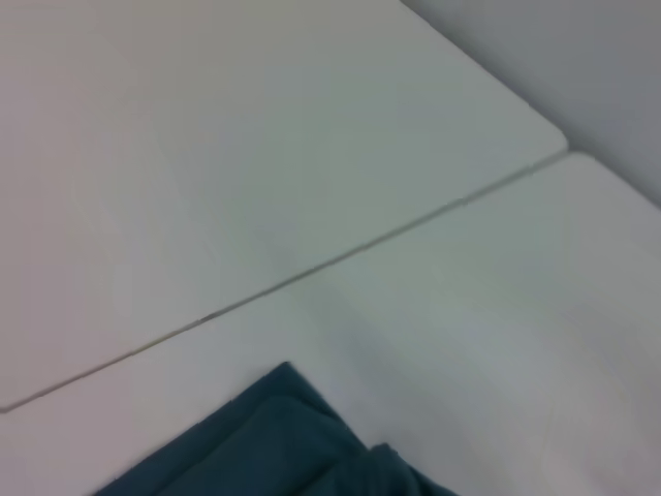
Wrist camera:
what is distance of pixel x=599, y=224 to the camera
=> 607 millimeters
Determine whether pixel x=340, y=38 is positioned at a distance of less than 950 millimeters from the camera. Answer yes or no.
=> yes
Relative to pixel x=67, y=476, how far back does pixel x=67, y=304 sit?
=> 68 millimeters
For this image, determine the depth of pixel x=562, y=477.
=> 417 millimeters
